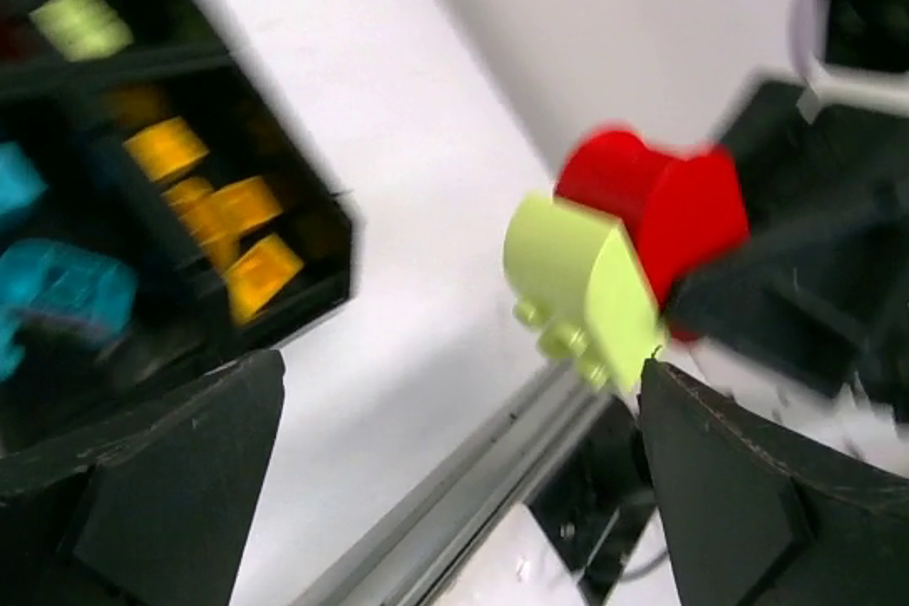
How far is it, along the gripper's heading, from the fingertips to the pale lime green lego at (571,265)? around 2.5 cm
Is the pale lime green lego at (571,265) sitting left or right of the fingertips? right
tcp to the red lego at (678,203) along the approach axis, how far around 4.1 cm
Would lining up on the red lego at (678,203) mean heading right? yes
